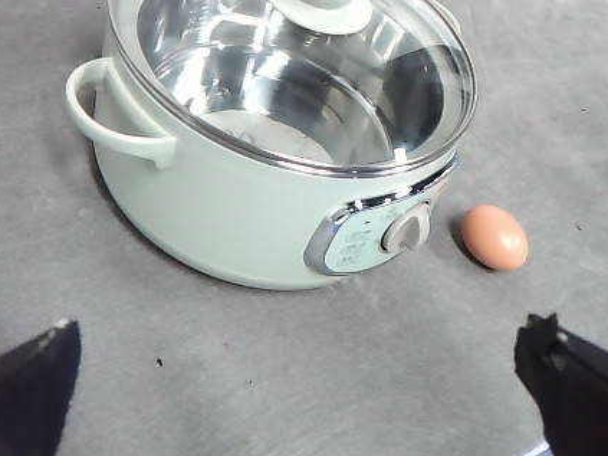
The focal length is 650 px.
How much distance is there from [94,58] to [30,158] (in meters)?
0.126

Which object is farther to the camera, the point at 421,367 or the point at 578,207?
the point at 578,207

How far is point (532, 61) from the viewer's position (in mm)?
741

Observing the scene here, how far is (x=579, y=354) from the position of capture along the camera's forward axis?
112 millimetres

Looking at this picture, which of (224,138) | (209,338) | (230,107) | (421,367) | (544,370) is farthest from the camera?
(230,107)

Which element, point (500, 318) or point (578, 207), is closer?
point (500, 318)

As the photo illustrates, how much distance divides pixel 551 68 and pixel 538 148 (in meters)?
0.155

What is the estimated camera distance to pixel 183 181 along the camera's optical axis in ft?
1.208

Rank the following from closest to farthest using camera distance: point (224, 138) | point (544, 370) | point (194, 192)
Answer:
point (544, 370), point (224, 138), point (194, 192)

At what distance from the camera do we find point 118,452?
0.365 metres

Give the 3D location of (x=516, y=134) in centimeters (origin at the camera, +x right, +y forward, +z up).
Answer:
(21.0, 64.5, 9.3)

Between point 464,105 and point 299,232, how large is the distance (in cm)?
14.5

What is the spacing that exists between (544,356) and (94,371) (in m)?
0.320

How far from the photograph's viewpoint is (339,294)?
0.470m

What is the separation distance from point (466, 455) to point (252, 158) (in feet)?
0.776

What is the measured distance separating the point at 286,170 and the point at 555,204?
1.142 ft

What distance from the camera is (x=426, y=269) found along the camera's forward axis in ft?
1.660

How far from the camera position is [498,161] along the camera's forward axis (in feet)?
2.004

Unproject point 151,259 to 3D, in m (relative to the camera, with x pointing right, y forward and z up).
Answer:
(-0.104, 0.446, -0.022)

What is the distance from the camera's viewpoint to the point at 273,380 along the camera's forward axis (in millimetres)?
415

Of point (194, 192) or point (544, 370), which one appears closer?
point (544, 370)

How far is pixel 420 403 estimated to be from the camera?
1.423 feet

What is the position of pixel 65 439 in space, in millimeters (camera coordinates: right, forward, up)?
(-130, 362, -115)
